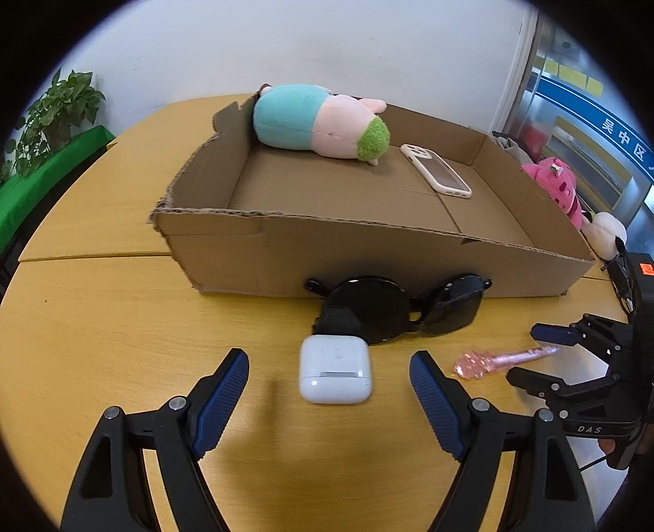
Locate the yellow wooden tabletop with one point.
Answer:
[82, 213]

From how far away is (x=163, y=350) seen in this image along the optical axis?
0.476 ft

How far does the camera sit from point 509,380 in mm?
160

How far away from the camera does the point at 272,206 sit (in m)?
0.24

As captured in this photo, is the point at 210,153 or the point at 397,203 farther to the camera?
the point at 397,203

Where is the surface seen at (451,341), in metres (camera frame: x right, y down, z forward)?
(0.099, 0.047, 0.181)

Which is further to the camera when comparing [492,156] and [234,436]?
[492,156]

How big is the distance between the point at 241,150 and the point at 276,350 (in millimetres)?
238

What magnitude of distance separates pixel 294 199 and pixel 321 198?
29mm

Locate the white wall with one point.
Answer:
[327, 44]

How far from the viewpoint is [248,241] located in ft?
0.39

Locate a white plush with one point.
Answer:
[609, 233]

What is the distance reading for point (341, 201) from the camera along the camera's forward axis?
0.847ft

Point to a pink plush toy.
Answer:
(558, 186)

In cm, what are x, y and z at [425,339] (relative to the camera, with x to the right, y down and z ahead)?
(7.5, 4.3, 18.0)

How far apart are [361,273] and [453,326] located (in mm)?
91

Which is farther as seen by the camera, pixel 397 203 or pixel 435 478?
pixel 397 203

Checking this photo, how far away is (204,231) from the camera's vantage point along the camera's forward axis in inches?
4.34

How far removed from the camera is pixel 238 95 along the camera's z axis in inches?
25.22

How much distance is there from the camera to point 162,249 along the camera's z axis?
195 mm

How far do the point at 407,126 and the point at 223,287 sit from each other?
0.41 meters
